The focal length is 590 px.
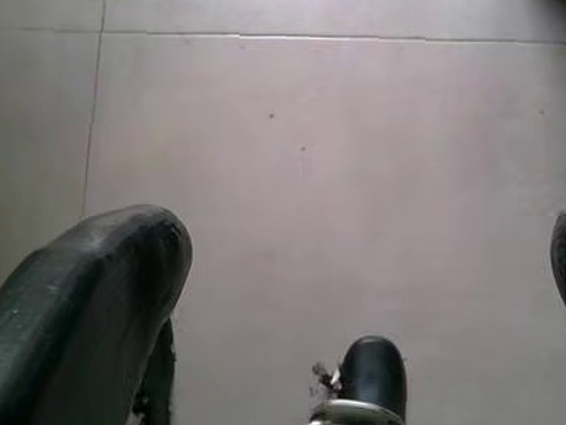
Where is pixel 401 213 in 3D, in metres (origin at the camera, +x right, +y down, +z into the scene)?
(0.130, 0.002, 0.639)

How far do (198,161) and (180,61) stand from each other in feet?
0.399

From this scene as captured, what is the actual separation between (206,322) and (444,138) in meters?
0.334

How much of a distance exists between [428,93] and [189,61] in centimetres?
28.0

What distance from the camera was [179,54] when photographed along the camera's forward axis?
27.55 inches

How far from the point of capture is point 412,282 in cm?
63.2

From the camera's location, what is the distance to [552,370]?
600 millimetres

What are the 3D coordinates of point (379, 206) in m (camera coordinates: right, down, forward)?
(0.107, -0.006, 0.644)

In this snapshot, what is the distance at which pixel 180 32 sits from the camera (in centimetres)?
70.4

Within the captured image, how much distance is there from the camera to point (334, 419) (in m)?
0.387

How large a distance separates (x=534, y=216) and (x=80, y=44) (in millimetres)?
571

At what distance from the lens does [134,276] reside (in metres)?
0.084

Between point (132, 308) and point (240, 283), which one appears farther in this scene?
point (240, 283)

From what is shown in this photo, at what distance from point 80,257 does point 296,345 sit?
59.7 cm

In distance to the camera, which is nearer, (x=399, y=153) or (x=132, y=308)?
(x=132, y=308)

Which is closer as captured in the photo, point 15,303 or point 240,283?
point 15,303

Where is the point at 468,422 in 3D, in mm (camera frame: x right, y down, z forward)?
(195, 221, 616)

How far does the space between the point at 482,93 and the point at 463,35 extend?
0.228 feet

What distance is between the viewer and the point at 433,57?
2.111ft

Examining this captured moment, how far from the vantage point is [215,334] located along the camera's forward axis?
0.669 meters

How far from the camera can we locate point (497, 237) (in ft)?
2.030
